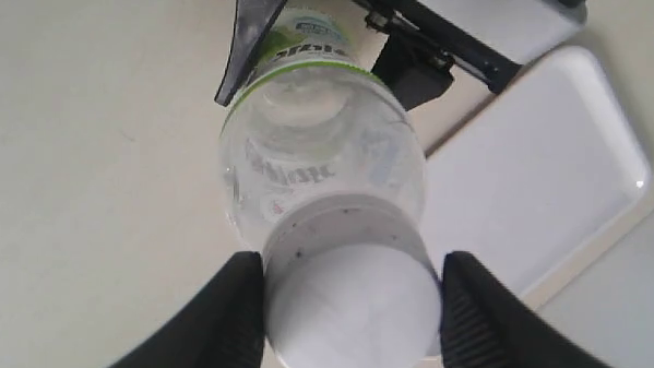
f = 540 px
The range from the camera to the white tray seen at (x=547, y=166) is 44.3 cm.
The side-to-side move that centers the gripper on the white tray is 16.6 cm to the right.
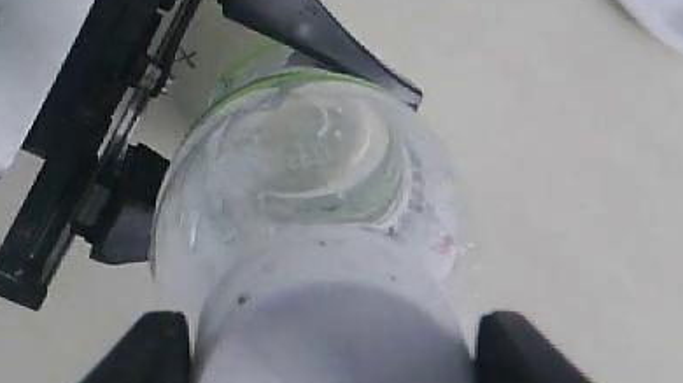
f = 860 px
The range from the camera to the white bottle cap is 10.4 cm.
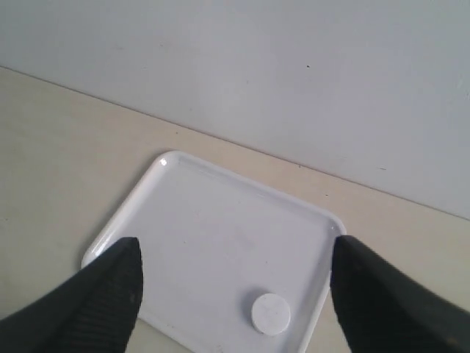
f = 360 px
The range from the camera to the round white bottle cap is 37.4 cm.
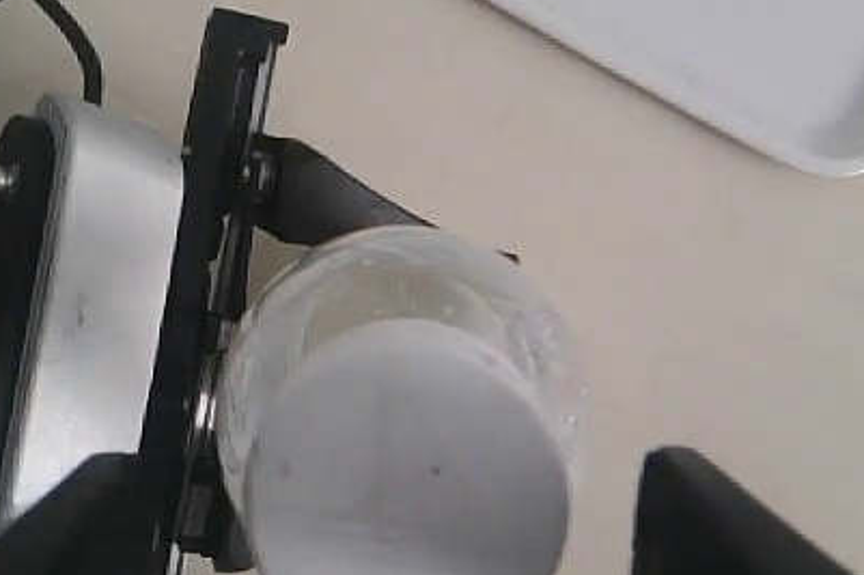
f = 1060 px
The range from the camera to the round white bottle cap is 12.5 cm.
